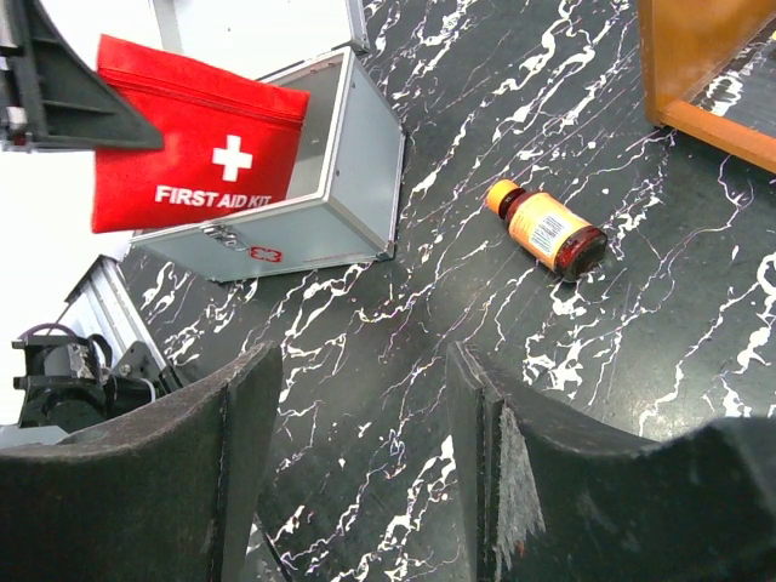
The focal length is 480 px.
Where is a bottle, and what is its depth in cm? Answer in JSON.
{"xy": [564, 241], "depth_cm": 33.8}
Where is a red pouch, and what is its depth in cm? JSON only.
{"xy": [230, 127], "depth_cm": 37.8}
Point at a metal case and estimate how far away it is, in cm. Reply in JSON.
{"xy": [335, 218], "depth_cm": 40.0}
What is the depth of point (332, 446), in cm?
42.1
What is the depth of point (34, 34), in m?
0.291
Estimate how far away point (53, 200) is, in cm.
65.2
